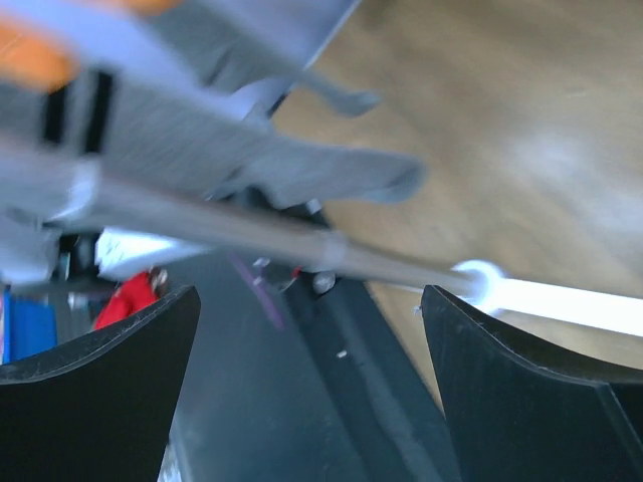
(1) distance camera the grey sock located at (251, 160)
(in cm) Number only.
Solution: 27.1
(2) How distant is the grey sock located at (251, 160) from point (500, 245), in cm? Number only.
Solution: 27.6
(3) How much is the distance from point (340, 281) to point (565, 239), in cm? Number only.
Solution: 26.9
